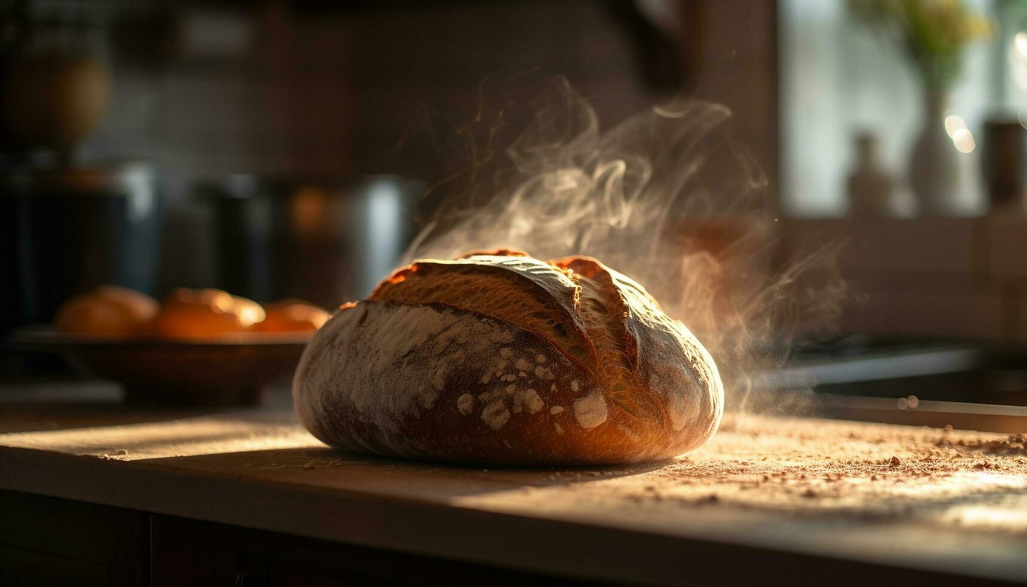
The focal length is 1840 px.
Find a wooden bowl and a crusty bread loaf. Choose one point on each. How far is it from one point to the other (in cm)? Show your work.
Wooden bowl: at (178, 364), depth ≈ 150.9 cm
Crusty bread loaf: at (508, 368), depth ≈ 117.8 cm
Difference in the image plane ≈ 27.3 cm
Depth difference = 150.9 − 117.8 = 33.1 cm
Total distance = √(difference in the image plane² + depth difference²) = √(27.3² + 33.1²) = 42.9 cm
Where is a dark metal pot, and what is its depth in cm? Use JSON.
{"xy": [309, 235], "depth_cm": 240.6}
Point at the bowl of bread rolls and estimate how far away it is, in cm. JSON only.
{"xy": [181, 341], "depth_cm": 151.3}
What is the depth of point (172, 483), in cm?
117.1
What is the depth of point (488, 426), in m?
1.17
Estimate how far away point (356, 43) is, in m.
3.03
